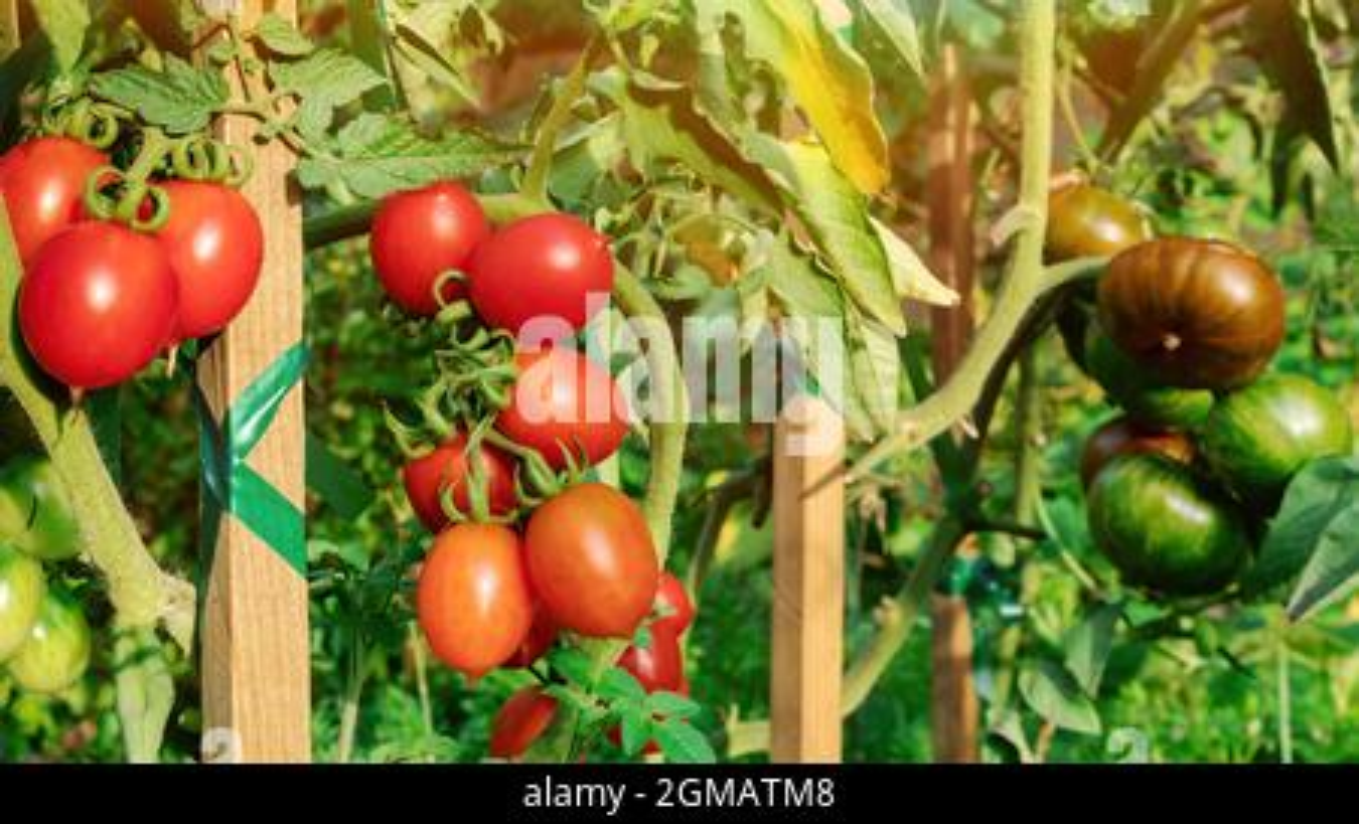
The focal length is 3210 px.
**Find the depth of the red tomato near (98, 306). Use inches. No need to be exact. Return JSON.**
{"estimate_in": 39}

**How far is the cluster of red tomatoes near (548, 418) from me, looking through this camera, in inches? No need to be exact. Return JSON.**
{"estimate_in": 41}

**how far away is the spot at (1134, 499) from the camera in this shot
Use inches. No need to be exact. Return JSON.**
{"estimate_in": 55}

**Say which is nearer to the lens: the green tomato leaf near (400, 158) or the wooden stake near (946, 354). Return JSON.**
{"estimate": "green tomato leaf"}

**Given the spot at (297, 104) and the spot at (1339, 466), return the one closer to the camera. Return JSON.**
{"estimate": "spot at (297, 104)"}

